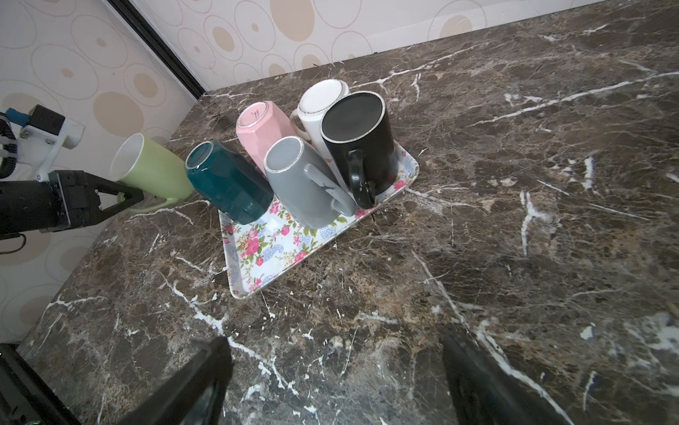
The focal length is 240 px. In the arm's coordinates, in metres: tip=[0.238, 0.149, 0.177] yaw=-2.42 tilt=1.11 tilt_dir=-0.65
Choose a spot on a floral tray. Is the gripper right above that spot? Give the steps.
Floral tray: at (242, 290)
Going straight down, the gripper lands at: (402, 367)
Error right in the picture ≈ -0.201 m
Error up in the picture ≈ 0.088 m
Picture right, in the arm's axes = (cos(yaw), sin(yaw)) = (cos(-2.42), sin(-2.42)) = (-0.751, -0.661)
Picture up, in the arm's axes = (-sin(yaw), cos(yaw)) = (0.661, -0.751)
Move = error right * picture right + error up * picture up = -0.201 * (-0.751, -0.661) + 0.088 * (0.661, -0.751) = (0.209, 0.067) m
Goal = tip + move = (0.238, 0.149) + (0.209, 0.067) = (0.447, 0.216) m
Length of the move = sqrt(0.209^2 + 0.067^2) = 0.219 m
Lined up (within 0.02 m)? 0.219 >= 0.02, so no
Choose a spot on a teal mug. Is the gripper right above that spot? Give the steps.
Teal mug: at (227, 180)
Going straight down, the gripper lands at: (402, 367)
Error right in the picture ≈ -0.193 m
Error up in the picture ≈ 0.206 m
Picture right, in the arm's axes = (cos(yaw), sin(yaw)) = (cos(-2.42), sin(-2.42)) = (-0.751, -0.661)
Picture up, in the arm's axes = (-sin(yaw), cos(yaw)) = (0.661, -0.751)
Move = error right * picture right + error up * picture up = -0.193 * (-0.751, -0.661) + 0.206 * (0.661, -0.751) = (0.281, -0.027) m
Goal = tip + move = (0.238, 0.149) + (0.281, -0.027) = (0.519, 0.122) m
Length of the move = sqrt(0.281^2 + (-0.027)^2) = 0.282 m
Lined up (within 0.02 m)? 0.282 >= 0.02, so no
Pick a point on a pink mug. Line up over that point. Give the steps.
Pink mug: at (261, 128)
Going straight down, the gripper lands at: (402, 367)
Error right in the picture ≈ -0.127 m
Error up in the picture ≈ 0.246 m
Picture right, in the arm's axes = (cos(yaw), sin(yaw)) = (cos(-2.42), sin(-2.42)) = (-0.751, -0.661)
Picture up, in the arm's axes = (-sin(yaw), cos(yaw)) = (0.661, -0.751)
Move = error right * picture right + error up * picture up = -0.127 * (-0.751, -0.661) + 0.246 * (0.661, -0.751) = (0.258, -0.101) m
Goal = tip + move = (0.238, 0.149) + (0.258, -0.101) = (0.496, 0.048) m
Length of the move = sqrt(0.258^2 + (-0.101)^2) = 0.277 m
Lined up before moving (within 0.02 m)? 0.277 >= 0.02, so no
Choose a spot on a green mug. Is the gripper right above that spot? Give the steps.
Green mug: at (154, 173)
Going straight down, the gripper lands at: (402, 367)
Error right in the picture ≈ -0.341 m
Error up in the picture ≈ 0.253 m
Picture right, in the arm's axes = (cos(yaw), sin(yaw)) = (cos(-2.42), sin(-2.42)) = (-0.751, -0.661)
Picture up, in the arm's axes = (-sin(yaw), cos(yaw)) = (0.661, -0.751)
Move = error right * picture right + error up * picture up = -0.341 * (-0.751, -0.661) + 0.253 * (0.661, -0.751) = (0.423, 0.035) m
Goal = tip + move = (0.238, 0.149) + (0.423, 0.035) = (0.661, 0.184) m
Length of the move = sqrt(0.423^2 + 0.035^2) = 0.424 m
Lined up (within 0.02 m)? 0.424 >= 0.02, so no
